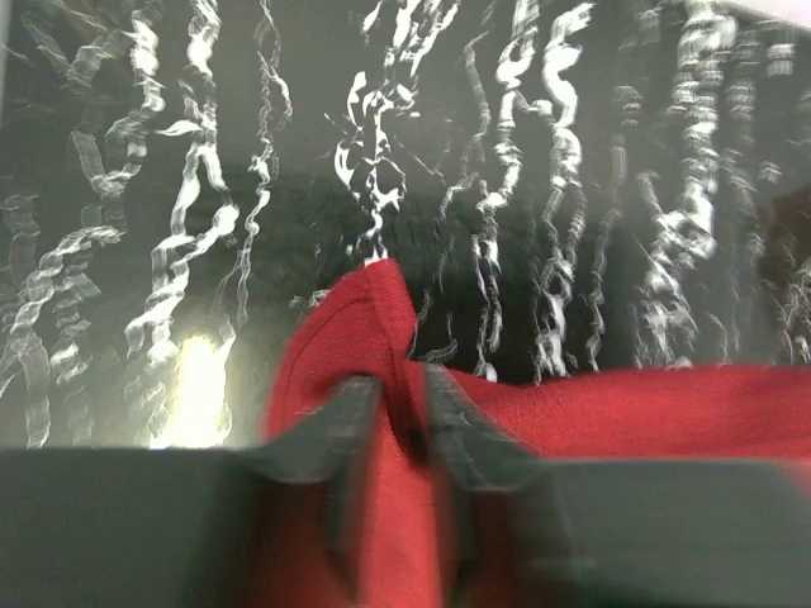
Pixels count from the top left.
[request] How much more must the gripper move forward for its fingers to be level with the cloth near (x=733, y=411)?
[reply] 9 centimetres
[request] State whether the cloth near (x=733, y=411) appears left or right of the gripper.
[reply] right
